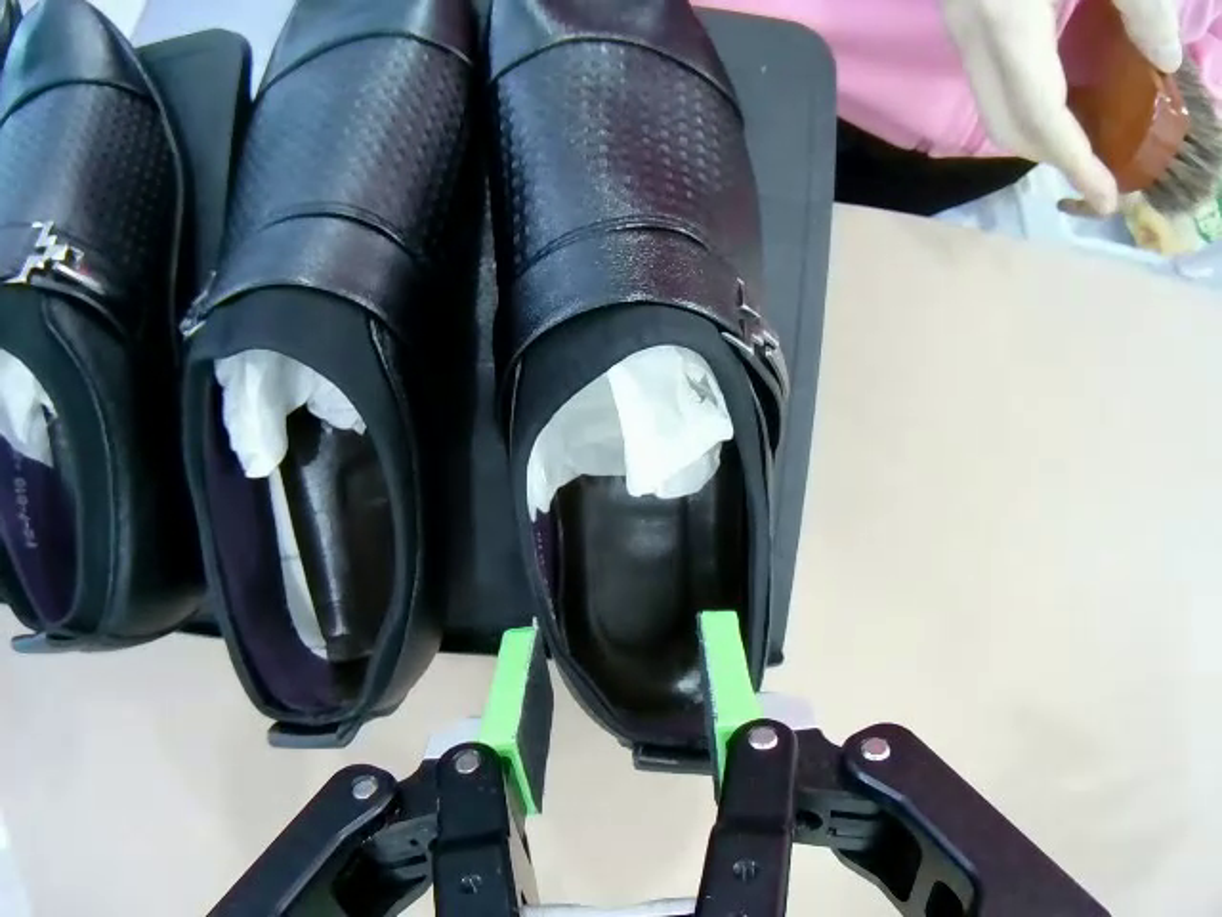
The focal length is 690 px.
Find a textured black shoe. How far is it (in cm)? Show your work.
Pixel: (625, 209)
Edges: (503, 384), (786, 373)
Size in pixels = sqrt((786 - 503)**2 + (384 - 373)**2) = 283 px
Real size ~ 7.1 cm
Distance = focal length * real size / size in pixels = 690 * 7.1 / 283 = 17.3 cm
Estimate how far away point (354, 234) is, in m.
0.160
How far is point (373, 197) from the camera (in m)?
0.167
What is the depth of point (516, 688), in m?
0.119
